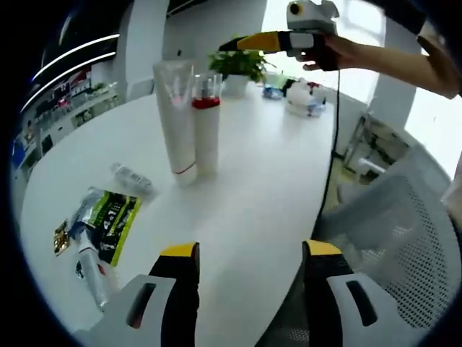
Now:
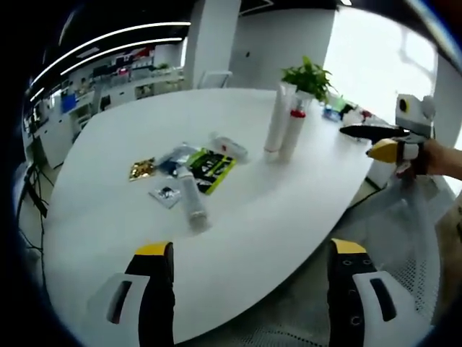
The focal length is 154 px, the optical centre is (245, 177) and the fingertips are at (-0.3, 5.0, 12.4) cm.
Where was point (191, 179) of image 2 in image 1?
[88, 254]
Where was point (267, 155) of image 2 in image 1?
[178, 178]
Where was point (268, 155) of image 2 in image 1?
[179, 178]
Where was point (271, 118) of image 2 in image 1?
[162, 124]
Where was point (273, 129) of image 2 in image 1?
[170, 139]
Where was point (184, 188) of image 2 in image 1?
[83, 268]
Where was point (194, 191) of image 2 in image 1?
[92, 271]
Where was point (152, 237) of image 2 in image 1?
out of view
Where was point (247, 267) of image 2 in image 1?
out of view
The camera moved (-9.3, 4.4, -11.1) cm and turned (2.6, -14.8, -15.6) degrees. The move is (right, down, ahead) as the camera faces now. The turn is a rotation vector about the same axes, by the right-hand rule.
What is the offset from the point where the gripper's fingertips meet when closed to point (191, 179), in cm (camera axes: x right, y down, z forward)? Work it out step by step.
In image 1: (88, 254)
Lens distortion: too large to triangulate
Estimated depth ≈ 24.5 cm
Right of the camera ≈ -9.1 cm
Down from the camera ≈ 0.3 cm
From the fingertips = (right, down, depth) - fingertips = (-9.1, 0.3, 24.5) - (-0.3, 5.0, 12.4) = (-8.8, -4.7, 12.1) cm
Would closing now pinch that exact spot? no
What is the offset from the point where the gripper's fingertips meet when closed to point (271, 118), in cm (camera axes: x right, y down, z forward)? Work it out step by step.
In image 1: (162, 124)
Lens distortion: too large to triangulate
Estimated depth ≈ 29.6 cm
Right of the camera ≈ 5.3 cm
Down from the camera ≈ -12.3 cm
From the fingertips = (right, down, depth) - fingertips = (5.3, -12.3, 29.6) - (-0.3, 5.0, 12.4) = (5.6, -17.3, 17.2) cm
Would closing now pinch that exact spot? no
